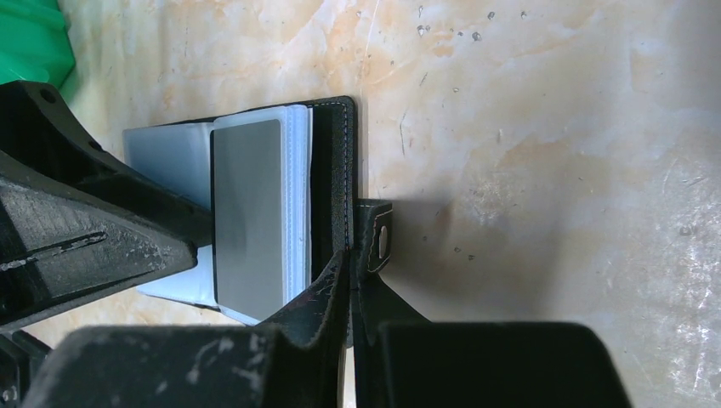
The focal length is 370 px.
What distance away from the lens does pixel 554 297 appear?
0.116 m

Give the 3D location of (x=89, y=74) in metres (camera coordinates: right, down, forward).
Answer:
(-0.196, -0.096, 0.262)

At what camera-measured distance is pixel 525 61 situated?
0.117 m

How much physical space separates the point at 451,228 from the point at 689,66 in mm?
79

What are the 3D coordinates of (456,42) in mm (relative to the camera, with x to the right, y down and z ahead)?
(33, -57, 128)

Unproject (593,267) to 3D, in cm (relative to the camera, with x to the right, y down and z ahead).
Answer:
(7.0, 1.8, 11.0)

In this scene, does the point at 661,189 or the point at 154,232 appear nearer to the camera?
the point at 661,189

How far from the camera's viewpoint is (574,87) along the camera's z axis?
0.361 ft

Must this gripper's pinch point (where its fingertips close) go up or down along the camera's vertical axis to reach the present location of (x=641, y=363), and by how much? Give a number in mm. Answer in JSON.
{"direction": "down", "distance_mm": 25}

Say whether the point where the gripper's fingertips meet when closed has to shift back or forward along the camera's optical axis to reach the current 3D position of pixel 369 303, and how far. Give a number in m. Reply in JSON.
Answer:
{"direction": "back", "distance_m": 0.059}

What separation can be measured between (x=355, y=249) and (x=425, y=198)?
0.034 metres

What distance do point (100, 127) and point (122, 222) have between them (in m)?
0.155

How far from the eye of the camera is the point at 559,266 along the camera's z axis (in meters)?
0.115

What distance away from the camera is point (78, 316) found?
11.67 inches

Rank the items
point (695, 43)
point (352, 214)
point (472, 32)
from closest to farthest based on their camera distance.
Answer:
point (695, 43) < point (472, 32) < point (352, 214)

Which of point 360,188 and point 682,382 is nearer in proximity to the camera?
point 682,382

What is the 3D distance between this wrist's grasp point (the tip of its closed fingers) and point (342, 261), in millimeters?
22

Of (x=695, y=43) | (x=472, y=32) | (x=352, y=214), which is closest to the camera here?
(x=695, y=43)

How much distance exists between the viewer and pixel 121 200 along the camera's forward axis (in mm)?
180

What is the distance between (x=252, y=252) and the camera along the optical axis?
0.552 ft

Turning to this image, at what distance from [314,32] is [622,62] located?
4.52 inches

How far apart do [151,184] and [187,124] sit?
36mm

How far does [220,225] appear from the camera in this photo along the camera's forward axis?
0.179 meters

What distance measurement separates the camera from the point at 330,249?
0.499 ft

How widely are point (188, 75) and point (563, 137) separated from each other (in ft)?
0.627

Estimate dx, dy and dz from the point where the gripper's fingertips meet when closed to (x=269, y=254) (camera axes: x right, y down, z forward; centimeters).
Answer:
(-3.7, 0.1, 1.4)

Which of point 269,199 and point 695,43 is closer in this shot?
point 695,43
